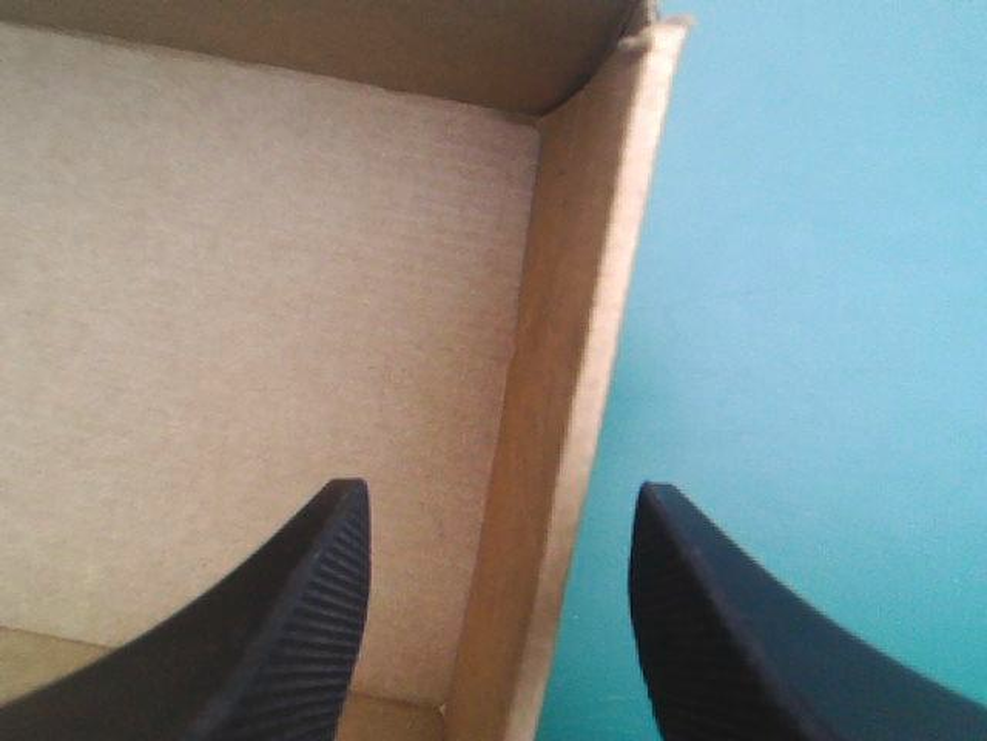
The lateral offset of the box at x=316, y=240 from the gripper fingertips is 4.1 centimetres left.
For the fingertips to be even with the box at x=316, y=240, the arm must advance 6.3 centimetres.
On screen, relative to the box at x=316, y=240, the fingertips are lower.
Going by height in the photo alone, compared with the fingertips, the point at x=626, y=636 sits lower.
